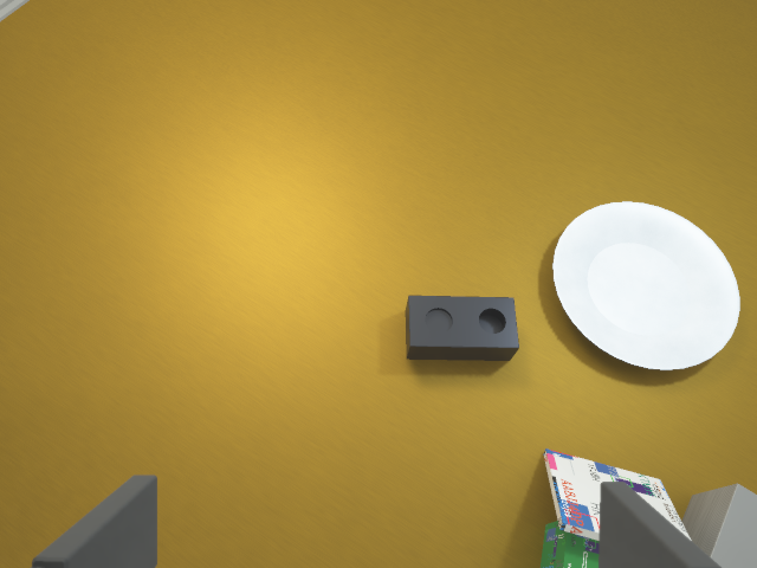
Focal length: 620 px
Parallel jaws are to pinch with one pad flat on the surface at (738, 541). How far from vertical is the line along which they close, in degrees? 0
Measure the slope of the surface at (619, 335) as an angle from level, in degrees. 25
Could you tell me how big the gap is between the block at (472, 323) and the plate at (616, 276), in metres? 0.04
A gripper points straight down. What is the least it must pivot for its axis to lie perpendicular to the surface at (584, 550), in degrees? 0
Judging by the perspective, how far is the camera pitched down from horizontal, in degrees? 64
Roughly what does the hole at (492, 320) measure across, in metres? 0.02
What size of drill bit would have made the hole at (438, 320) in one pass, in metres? 0.02
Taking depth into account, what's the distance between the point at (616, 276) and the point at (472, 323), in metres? 0.16
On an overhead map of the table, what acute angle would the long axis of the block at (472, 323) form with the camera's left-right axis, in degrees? 0
